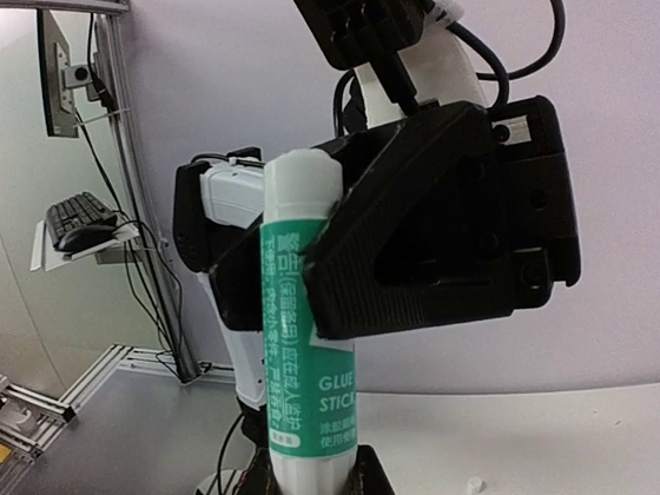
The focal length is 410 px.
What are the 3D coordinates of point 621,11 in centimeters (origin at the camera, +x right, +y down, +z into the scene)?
(41.7, -33.9, 40.7)

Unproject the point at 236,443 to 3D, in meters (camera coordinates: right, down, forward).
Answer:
(-0.157, 0.331, 0.617)

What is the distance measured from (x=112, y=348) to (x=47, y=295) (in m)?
0.723

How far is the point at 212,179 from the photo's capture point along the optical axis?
1.193 feet

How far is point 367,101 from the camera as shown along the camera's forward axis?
160 mm

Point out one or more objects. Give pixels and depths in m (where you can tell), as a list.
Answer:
- keyboard (81,217)
- green printed label (305,365): 0.079 m

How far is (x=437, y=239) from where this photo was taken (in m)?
0.116

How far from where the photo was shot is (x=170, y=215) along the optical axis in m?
0.680

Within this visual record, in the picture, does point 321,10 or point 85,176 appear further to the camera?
point 85,176

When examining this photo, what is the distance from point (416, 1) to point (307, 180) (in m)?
0.088

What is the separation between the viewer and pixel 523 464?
509 millimetres

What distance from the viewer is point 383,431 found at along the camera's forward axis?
0.625m

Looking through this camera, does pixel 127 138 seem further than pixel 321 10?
Yes

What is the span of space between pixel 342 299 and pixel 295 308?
0.011m

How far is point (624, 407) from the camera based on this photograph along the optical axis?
1.826 ft

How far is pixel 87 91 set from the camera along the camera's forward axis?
0.585 metres

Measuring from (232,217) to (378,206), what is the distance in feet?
0.994

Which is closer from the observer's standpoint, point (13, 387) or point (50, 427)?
point (50, 427)
